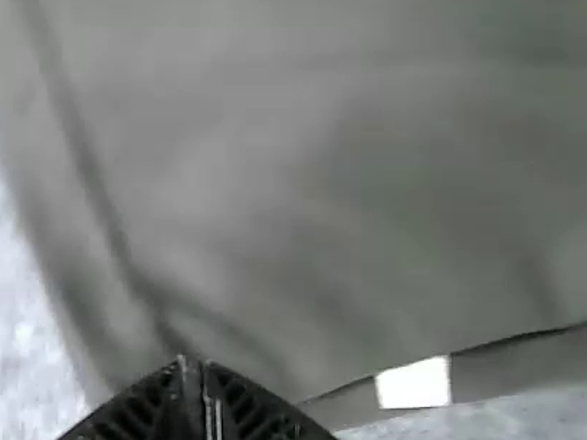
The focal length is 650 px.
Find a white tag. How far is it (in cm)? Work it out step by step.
Position in the image: (413, 383)
Edge pixels: (374, 386), (449, 381)
Span in pixels = sqrt((449 - 374)^2 + (386 - 381)^2) = 75 px
Real span ≈ 1.7 cm
Distance from the camera = focal length * real span / span in pixels = 650 * 1.7 / 75 = 14.7 cm
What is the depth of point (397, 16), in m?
0.14
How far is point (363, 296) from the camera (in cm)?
14.3
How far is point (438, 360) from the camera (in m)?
0.15
